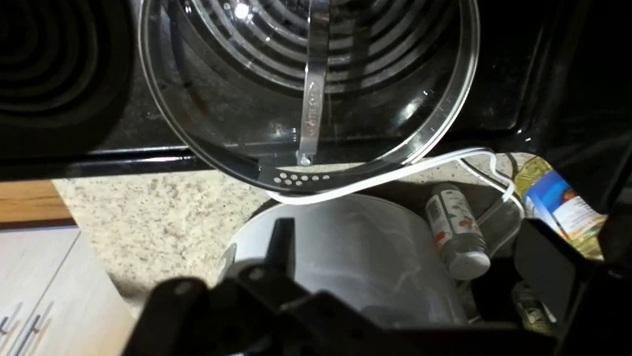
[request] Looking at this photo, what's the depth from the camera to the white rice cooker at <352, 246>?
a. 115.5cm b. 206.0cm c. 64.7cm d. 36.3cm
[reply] d
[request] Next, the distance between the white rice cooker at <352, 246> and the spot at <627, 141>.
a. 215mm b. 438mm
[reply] a
